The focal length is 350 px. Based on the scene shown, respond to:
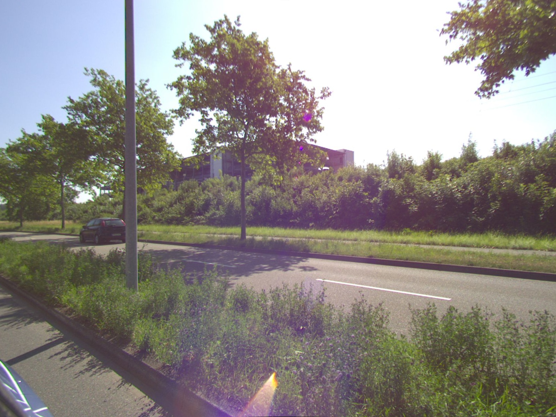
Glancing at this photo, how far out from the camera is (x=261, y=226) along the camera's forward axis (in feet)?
106

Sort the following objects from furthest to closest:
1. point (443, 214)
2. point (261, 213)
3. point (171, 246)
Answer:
point (261, 213) > point (443, 214) > point (171, 246)

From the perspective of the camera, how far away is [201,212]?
40.6 metres

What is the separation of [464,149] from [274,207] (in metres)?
16.0

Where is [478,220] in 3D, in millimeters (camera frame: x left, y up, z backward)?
(-11256, -660, -19179)

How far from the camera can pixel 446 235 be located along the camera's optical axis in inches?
718

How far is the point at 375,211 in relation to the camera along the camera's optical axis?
2473cm

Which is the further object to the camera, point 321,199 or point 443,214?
point 321,199

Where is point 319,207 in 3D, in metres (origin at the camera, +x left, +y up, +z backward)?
(-3.42, 0.07, -28.52)

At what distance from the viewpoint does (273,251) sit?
13.3 m

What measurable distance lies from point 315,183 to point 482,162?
14.8 metres

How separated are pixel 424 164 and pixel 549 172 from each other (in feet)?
28.2

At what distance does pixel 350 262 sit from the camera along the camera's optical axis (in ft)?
33.8

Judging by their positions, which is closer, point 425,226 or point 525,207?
point 525,207

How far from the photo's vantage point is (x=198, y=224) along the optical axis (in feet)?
124

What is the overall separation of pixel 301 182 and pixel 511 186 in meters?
18.8

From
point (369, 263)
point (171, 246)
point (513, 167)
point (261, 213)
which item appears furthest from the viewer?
point (261, 213)

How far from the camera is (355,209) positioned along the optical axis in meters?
25.6

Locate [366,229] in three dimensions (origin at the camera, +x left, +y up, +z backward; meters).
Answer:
(-6.35, -1.48, -24.64)

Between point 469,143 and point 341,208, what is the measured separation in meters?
11.6

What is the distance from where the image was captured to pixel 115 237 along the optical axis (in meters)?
19.0

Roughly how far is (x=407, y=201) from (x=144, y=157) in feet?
63.8

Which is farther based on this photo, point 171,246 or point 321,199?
point 321,199
